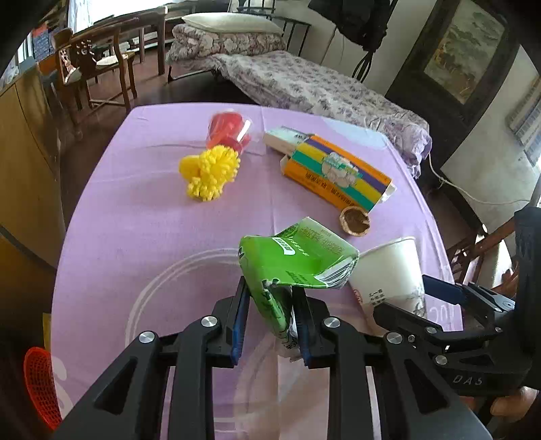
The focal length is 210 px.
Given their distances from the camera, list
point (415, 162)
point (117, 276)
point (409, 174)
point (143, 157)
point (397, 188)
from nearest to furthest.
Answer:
point (117, 276)
point (143, 157)
point (397, 188)
point (409, 174)
point (415, 162)

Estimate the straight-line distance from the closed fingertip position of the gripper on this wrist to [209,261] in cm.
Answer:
5.9

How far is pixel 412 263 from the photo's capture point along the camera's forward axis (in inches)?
5.68

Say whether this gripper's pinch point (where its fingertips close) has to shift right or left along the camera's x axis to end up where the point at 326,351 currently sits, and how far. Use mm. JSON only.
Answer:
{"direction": "right", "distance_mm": 21}

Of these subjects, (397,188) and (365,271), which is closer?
(365,271)

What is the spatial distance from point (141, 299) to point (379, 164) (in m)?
0.347

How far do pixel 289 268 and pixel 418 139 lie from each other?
771 millimetres

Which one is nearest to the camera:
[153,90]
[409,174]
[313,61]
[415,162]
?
[409,174]

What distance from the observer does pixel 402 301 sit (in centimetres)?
13.4

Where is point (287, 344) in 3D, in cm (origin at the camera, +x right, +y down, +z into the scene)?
(0.9, 6.1, 9.9)

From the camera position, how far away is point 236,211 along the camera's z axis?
18.9 centimetres

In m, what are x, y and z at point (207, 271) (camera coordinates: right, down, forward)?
(-0.050, 0.033, 0.157)

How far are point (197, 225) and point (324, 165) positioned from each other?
0.447ft

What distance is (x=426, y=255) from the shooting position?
0.214 meters

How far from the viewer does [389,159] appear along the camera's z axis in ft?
0.988

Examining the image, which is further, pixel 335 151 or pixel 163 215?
pixel 335 151

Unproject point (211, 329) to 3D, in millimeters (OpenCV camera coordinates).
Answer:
(-23, 39, 72)

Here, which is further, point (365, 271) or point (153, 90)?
point (153, 90)

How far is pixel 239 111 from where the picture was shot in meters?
0.277

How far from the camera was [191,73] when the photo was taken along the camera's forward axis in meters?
1.325

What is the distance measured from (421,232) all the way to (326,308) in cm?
23.4

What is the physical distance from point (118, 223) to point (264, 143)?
0.183 m

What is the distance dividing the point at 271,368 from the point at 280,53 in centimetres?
165.9

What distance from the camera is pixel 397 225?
0.742 feet

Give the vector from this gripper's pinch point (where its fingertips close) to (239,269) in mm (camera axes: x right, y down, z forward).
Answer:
(-25, -4, 32)

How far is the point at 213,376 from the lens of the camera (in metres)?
0.118

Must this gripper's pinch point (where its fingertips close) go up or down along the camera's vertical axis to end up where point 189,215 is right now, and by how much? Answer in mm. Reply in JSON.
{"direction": "up", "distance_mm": 49}
